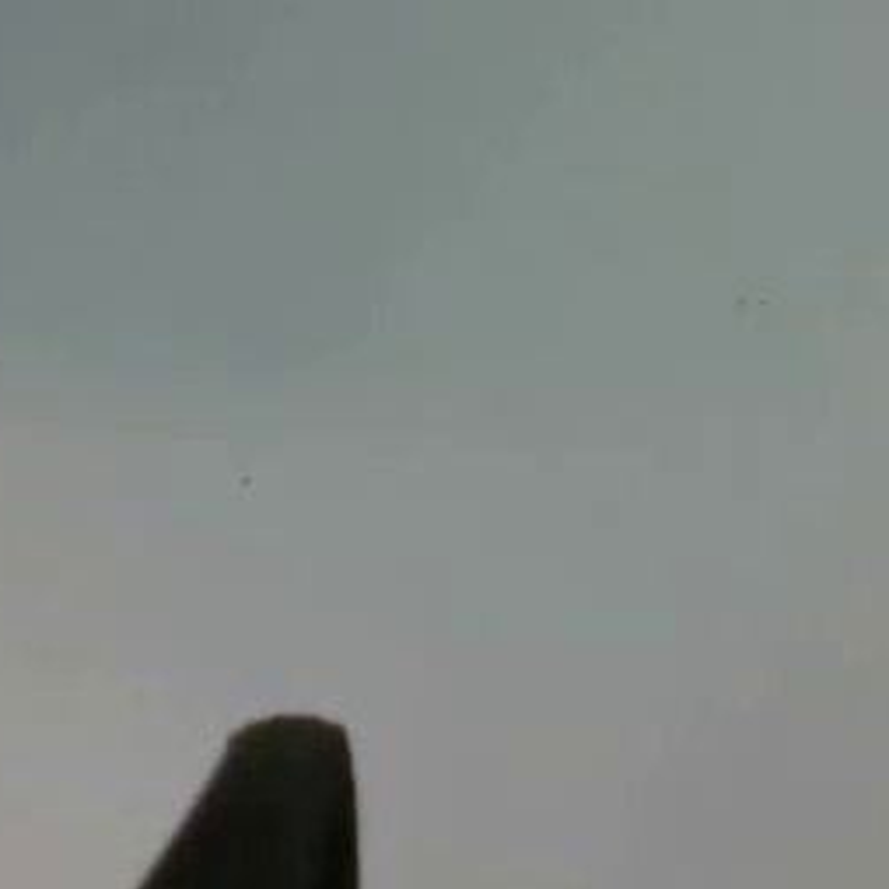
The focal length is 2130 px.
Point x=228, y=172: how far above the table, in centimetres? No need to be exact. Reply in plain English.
It's 0 cm up.

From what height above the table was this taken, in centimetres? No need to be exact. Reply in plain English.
It's 38 cm up.

